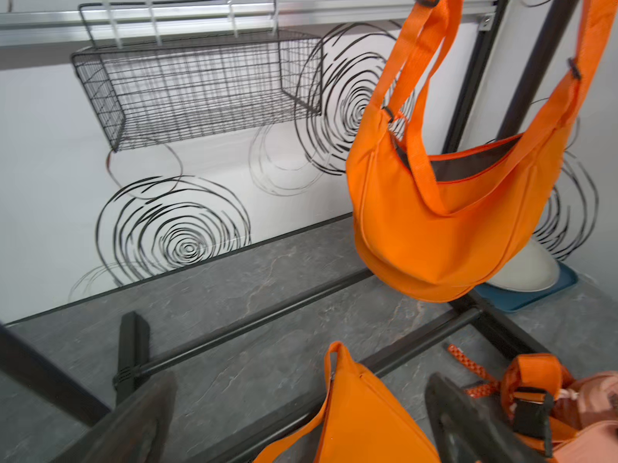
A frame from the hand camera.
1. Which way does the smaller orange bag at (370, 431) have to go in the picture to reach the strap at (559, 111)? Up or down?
up
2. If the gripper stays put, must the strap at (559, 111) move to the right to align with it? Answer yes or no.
no
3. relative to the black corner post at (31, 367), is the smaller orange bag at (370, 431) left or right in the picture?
right
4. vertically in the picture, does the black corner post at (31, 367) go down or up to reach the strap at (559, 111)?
up
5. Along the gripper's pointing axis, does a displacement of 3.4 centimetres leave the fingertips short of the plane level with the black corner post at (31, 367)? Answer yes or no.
yes
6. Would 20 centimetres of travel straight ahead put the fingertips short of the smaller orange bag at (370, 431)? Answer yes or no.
no
